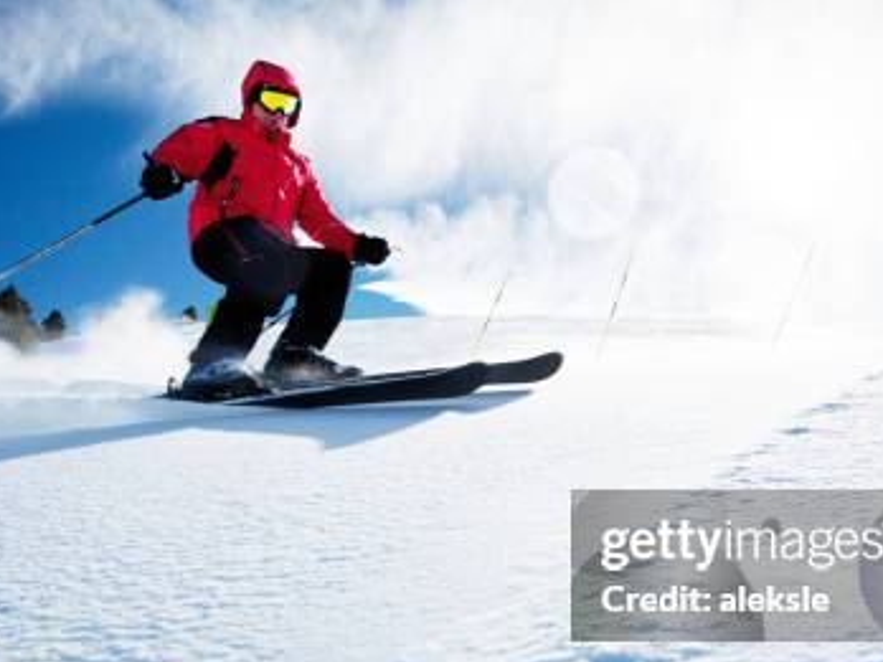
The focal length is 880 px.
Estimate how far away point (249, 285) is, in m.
3.22
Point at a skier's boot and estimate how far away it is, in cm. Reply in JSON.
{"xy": [303, 366], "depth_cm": 323.8}
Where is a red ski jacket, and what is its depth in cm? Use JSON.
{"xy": [252, 171], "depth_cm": 324.6}
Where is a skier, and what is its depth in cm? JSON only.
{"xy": [260, 239], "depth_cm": 319.5}
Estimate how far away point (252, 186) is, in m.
3.24
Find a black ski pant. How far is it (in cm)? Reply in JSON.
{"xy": [267, 287], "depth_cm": 322.5}
